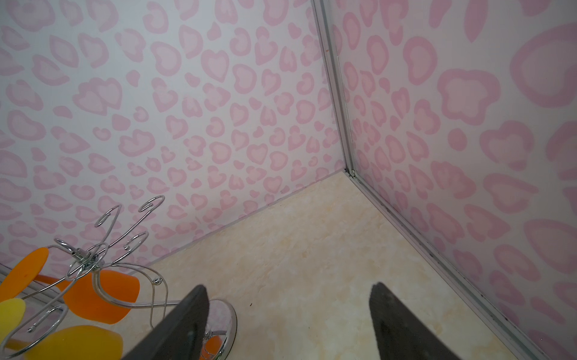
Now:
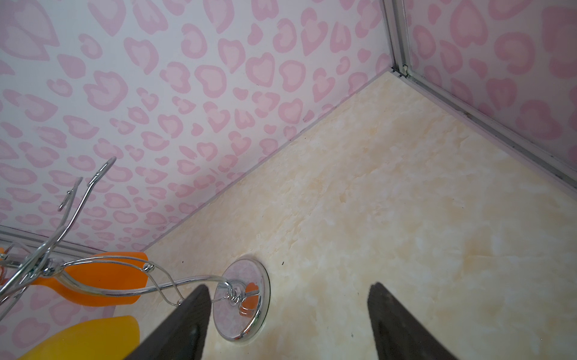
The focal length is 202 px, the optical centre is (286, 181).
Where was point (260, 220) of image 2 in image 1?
[234, 267]
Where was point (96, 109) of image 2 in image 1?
[121, 153]
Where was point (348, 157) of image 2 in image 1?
[311, 225]
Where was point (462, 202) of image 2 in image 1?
[378, 263]
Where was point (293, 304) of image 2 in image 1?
[256, 340]
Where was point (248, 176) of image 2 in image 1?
[227, 228]
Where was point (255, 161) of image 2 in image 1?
[236, 217]
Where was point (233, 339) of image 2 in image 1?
out of view
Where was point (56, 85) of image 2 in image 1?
[100, 131]
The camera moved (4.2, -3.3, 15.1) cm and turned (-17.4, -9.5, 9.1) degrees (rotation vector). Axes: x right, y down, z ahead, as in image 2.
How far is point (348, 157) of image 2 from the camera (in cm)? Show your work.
Match in image 1: (311, 225)
Lens distortion: small
With the camera's turn undone = (311, 225) rotated by (17.4, 9.5, -9.1) degrees = (347, 156)
Parallax in x = 347 - 348 = -1 px, too small to triangulate
Depth ~ 45.5 cm
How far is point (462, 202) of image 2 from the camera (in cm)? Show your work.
Match in image 1: (378, 263)
Lens distortion: small
With the camera's turn undone = (378, 263) rotated by (17.4, 9.5, -9.1) degrees = (422, 184)
Parallax in x = 422 - 462 = -40 px
Pixels from centre = 422 - 286 = 136 px
Depth = (focal length * move right - pixels from centre * move ahead) / parallax = (202 * 4.2 - 136 * 15.1) / (-40) = (848.4 - 2053.6) / (-40) = -1205.2 / (-40) = 30.1 cm
